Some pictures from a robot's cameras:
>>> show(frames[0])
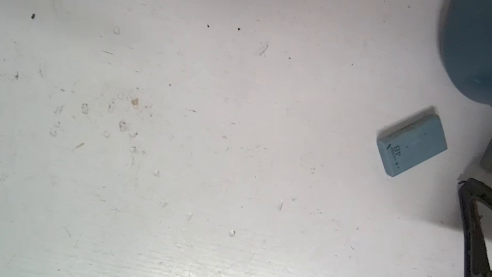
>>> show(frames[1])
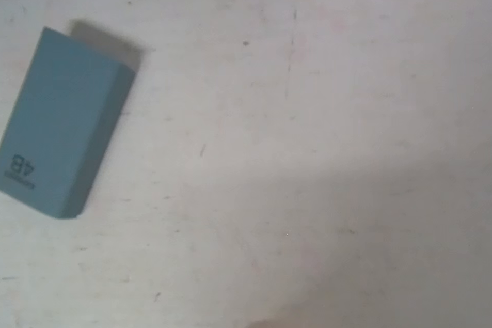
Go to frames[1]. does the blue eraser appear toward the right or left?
left
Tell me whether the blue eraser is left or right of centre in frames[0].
right
